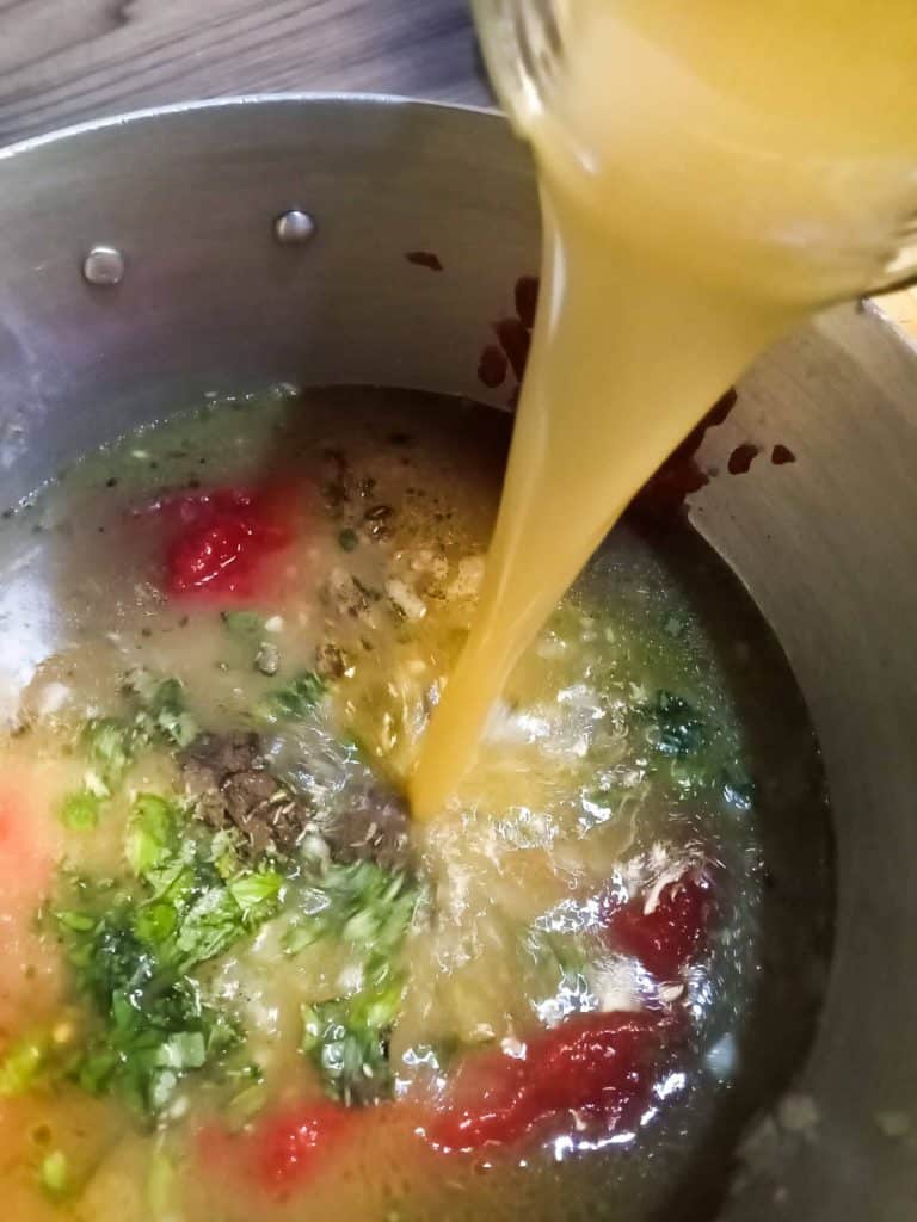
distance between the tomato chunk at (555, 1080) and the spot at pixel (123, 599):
6.7 in.
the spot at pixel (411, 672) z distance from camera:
19.7 in.
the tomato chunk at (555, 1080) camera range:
18.2 in.
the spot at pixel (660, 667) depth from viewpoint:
20.1 in.
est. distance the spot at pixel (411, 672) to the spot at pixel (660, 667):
2.7 in.
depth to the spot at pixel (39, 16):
19.7 in.
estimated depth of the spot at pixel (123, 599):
19.9 in.
